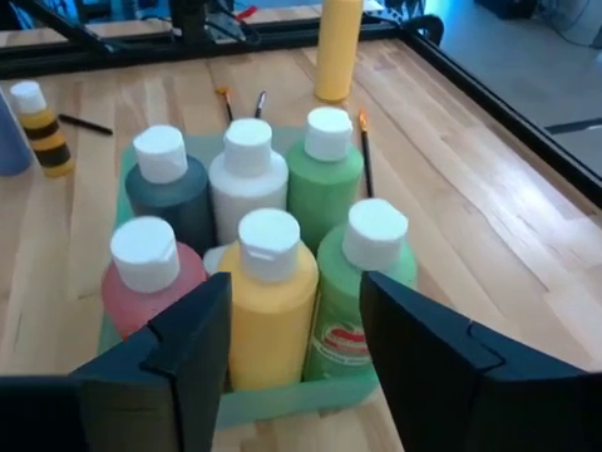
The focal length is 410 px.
In the image, the sideways direction toward the green bottle at (325,158) for the gripper is right.
Vertical direction in the photo, the green bottle at (325,158) to the yellow bottle at (270,261): down.
